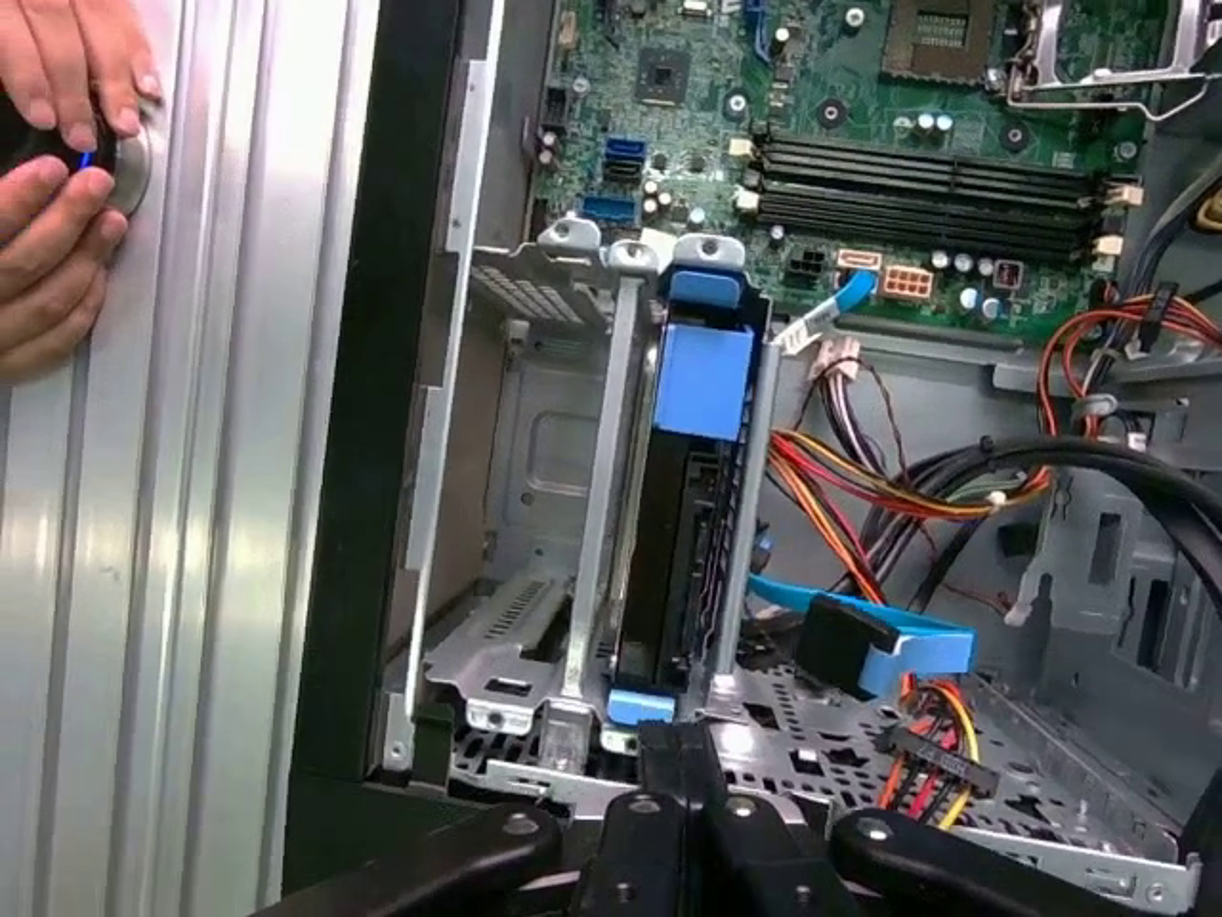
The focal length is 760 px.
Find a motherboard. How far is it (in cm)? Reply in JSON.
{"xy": [842, 134], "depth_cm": 31.5}
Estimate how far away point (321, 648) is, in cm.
18.1
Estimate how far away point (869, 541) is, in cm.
28.4
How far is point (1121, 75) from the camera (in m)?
0.287
